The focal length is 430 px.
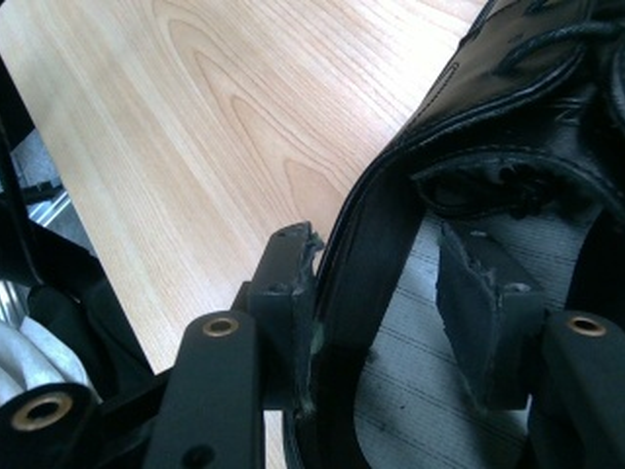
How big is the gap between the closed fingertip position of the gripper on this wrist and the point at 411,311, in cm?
6.8

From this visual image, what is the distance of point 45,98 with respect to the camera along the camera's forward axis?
327 millimetres

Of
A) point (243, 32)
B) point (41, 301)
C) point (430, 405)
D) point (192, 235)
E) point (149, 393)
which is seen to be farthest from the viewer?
point (41, 301)

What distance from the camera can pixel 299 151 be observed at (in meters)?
0.227

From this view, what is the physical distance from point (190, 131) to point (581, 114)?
23.2 cm

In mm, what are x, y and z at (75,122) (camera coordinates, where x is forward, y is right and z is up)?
(307, -165, 79)

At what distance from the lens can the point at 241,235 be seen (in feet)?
0.754

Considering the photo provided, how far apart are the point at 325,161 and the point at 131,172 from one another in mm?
131

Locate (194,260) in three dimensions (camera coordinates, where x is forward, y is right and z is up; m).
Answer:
(0.238, -0.064, -0.014)

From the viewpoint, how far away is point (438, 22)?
21.1cm

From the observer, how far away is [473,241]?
9.0 centimetres

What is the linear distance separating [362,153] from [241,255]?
0.270 ft

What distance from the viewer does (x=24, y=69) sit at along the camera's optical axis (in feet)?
1.137

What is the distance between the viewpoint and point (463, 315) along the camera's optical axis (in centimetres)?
8.3

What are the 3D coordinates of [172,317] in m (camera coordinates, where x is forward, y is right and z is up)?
(0.236, -0.075, -0.045)

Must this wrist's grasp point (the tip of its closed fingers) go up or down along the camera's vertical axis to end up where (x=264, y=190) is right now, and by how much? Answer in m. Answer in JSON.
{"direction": "up", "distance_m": 0.030}

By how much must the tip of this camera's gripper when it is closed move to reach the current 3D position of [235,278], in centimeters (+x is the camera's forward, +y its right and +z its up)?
(11.4, -5.7, -1.7)

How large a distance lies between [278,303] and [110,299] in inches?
10.07

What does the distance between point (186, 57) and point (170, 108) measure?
3.6cm

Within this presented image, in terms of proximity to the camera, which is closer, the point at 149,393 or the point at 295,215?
the point at 149,393

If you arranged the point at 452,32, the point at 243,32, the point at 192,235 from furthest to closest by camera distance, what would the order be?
1. the point at 243,32
2. the point at 192,235
3. the point at 452,32

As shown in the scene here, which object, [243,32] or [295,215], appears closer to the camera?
[295,215]

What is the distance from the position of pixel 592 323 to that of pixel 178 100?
0.262m

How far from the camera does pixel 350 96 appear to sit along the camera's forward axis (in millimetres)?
222

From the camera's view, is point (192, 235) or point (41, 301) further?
point (41, 301)

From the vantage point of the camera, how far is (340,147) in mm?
217

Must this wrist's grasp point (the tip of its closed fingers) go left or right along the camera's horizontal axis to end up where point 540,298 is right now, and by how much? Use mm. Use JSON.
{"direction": "right", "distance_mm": 21}
